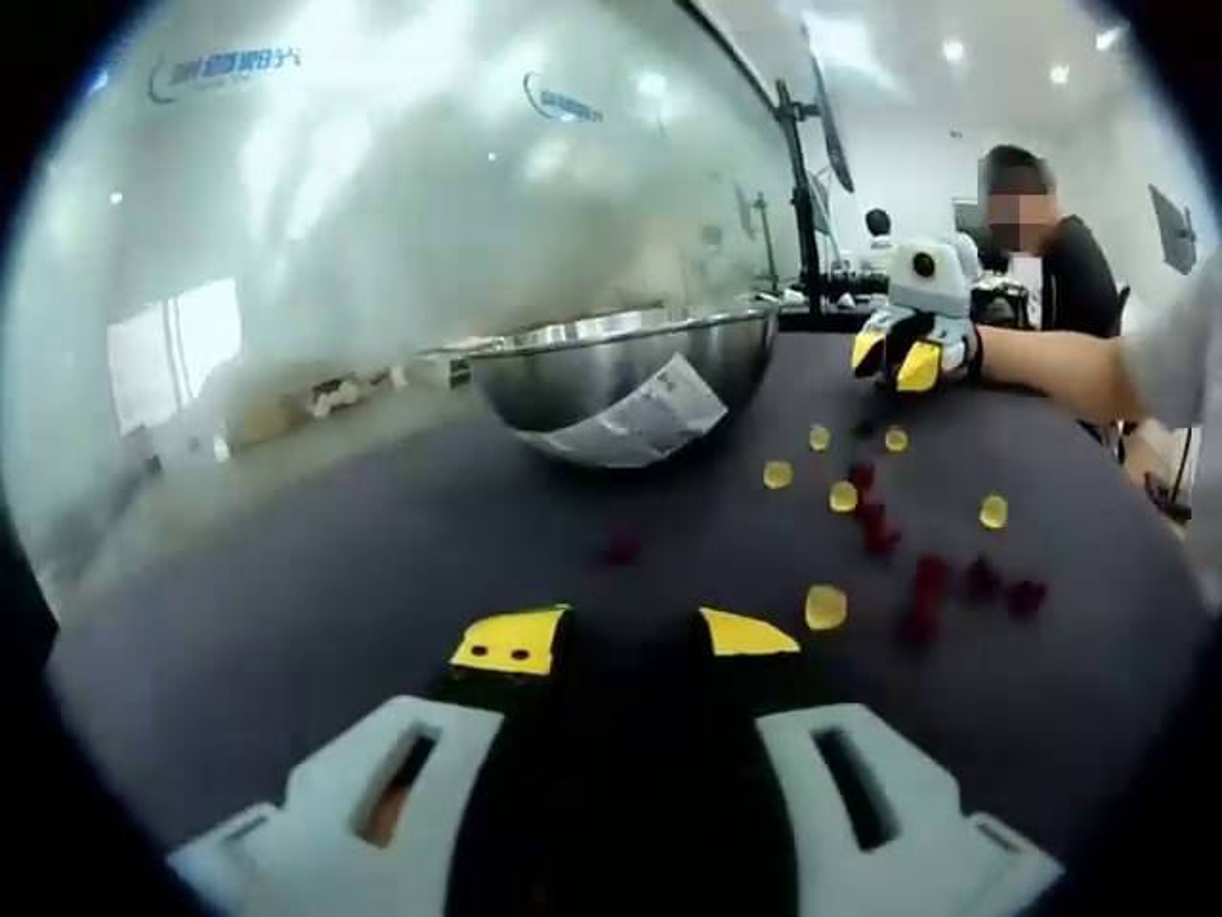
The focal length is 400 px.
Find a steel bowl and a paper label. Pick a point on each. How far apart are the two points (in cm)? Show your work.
Steel bowl: pixel (617, 390), depth ≈ 17.6 cm
Paper label: pixel (673, 409), depth ≈ 18.7 cm
Difference in the image plane ≈ 2.7 cm
Depth difference = 18.7 - 17.6 = 1.1 cm
Total distance = √(difference in the image plane² + depth difference²) = √(2.7² + 1.1²) = 2.9 cm
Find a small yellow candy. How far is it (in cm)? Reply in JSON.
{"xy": [778, 472], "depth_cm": 21.6}
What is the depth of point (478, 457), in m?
0.33
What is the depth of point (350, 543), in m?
0.21
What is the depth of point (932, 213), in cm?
231.0
